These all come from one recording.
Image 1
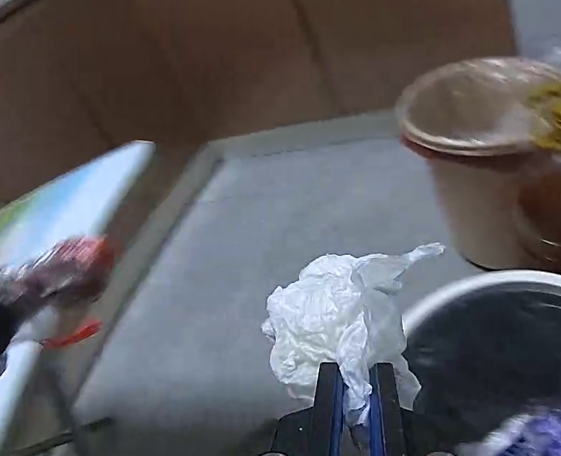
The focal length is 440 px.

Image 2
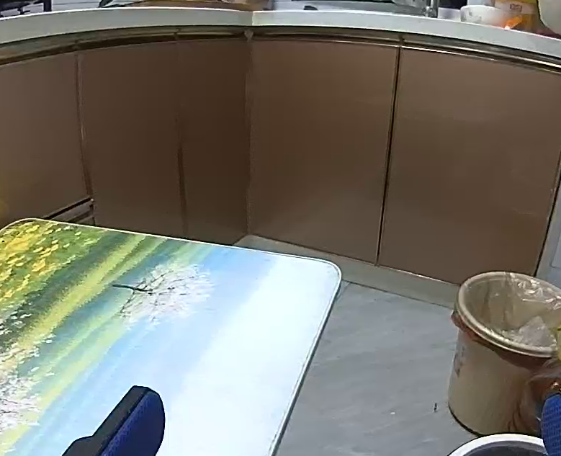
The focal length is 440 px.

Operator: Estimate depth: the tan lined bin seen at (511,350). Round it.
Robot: 66 cm
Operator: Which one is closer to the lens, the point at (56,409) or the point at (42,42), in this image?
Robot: the point at (56,409)
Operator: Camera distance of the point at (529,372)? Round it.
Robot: 66 cm
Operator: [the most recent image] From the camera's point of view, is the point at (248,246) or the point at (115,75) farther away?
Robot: the point at (248,246)
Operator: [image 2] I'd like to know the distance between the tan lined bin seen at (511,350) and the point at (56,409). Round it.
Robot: 68 cm
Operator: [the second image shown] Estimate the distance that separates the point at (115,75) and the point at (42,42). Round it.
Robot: 20 cm
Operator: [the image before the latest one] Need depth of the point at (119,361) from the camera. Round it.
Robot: 92 cm
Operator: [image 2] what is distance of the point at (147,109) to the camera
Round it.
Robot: 97 cm
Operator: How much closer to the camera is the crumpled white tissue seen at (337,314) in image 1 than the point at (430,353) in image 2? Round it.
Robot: 92 cm
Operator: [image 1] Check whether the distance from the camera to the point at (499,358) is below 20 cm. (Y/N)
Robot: N
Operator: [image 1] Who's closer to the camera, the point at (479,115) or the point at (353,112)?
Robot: the point at (479,115)
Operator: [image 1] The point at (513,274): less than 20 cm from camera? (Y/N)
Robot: N
